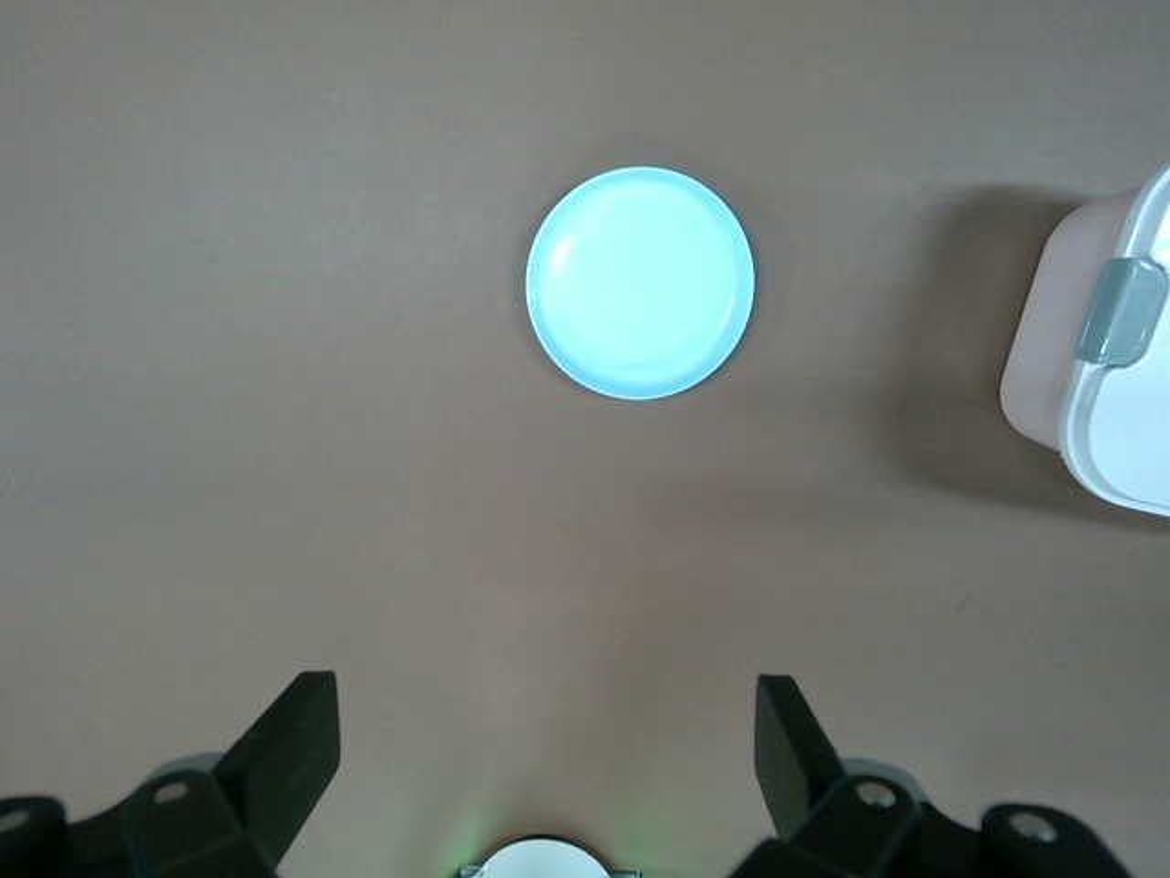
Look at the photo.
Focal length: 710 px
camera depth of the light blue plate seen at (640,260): 58.3 cm
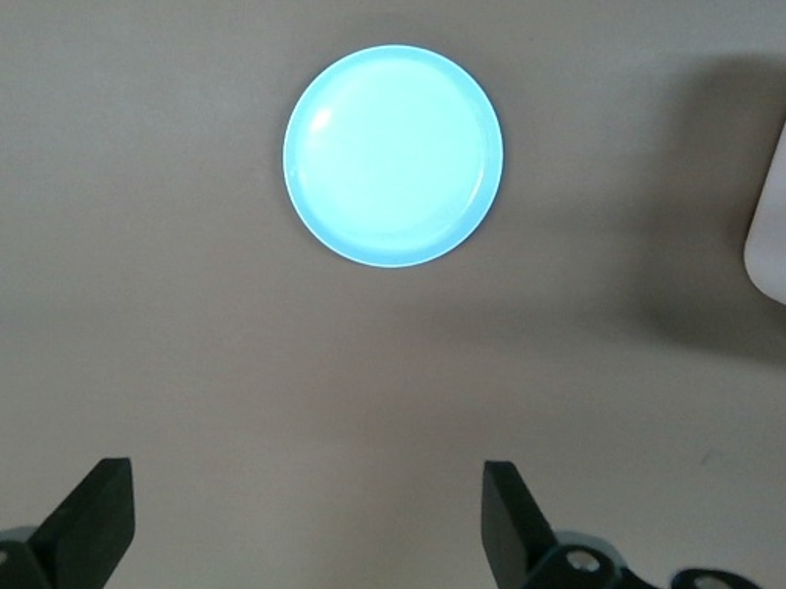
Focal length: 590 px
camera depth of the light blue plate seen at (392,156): 51.3 cm
